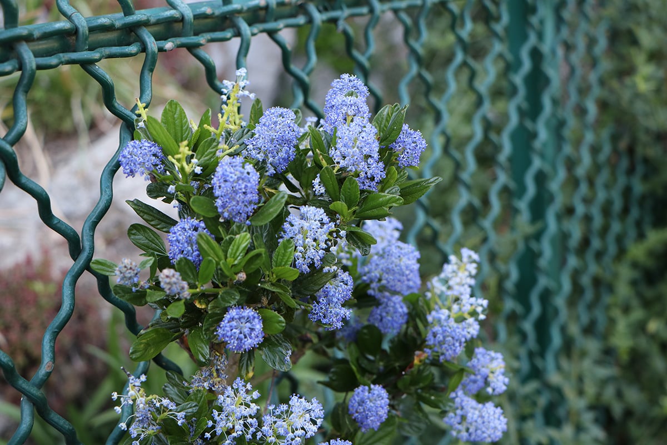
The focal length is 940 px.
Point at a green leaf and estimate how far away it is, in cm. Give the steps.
Position in the image: (152, 216)
Opposite edges: (125, 200), (171, 227)
Size in the image = √((171 - 125)² + (227 - 200)²) = 53 px
Physical size ≈ 2.9 cm
Depth = focal length · physical size / size in the image = 940 · 2.9 / 53 = 51.4 cm
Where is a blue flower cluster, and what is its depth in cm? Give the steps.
Position in the image: (359, 153)
Opposite edges: (349, 124), (373, 190)
Size in the image = √((373 - 349)² + (190 - 124)²) = 70 px
Physical size ≈ 3.8 cm
Depth = focal length · physical size / size in the image = 940 · 3.8 / 70 = 51.0 cm
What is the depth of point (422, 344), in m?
0.62
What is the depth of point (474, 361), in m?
0.63
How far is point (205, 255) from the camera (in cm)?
47.5
